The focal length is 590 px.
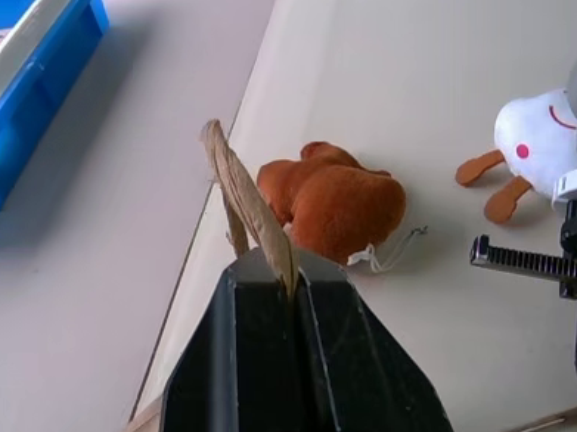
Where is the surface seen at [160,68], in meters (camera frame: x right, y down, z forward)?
(-0.117, -0.133, 0.525)

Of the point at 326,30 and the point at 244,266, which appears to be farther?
the point at 326,30

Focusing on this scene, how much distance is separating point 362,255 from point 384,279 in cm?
1.8

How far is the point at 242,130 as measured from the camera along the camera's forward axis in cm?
43.9

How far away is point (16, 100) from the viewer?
43.4 cm

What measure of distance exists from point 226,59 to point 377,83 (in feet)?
0.464

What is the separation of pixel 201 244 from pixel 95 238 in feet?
0.262

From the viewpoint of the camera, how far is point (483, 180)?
35.5 centimetres

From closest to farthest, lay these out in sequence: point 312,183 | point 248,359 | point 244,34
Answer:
1. point 248,359
2. point 312,183
3. point 244,34

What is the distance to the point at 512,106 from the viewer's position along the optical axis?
0.340 metres

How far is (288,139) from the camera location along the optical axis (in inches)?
16.56

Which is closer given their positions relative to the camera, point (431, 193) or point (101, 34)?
point (431, 193)

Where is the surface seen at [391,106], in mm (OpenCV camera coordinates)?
(71, -76, 423)

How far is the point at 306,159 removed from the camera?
349 mm

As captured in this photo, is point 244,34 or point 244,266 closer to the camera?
point 244,266

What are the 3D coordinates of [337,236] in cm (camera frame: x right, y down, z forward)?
(2.4, 1.1, 30.4)

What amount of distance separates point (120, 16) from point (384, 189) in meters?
0.430

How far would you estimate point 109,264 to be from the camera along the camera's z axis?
0.367m

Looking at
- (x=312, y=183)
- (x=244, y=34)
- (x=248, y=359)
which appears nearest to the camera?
(x=248, y=359)

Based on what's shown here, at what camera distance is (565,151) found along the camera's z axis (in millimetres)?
306

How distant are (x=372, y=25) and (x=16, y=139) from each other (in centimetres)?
30.6

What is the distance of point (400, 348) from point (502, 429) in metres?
0.211

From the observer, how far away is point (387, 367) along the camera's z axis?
6.6 centimetres
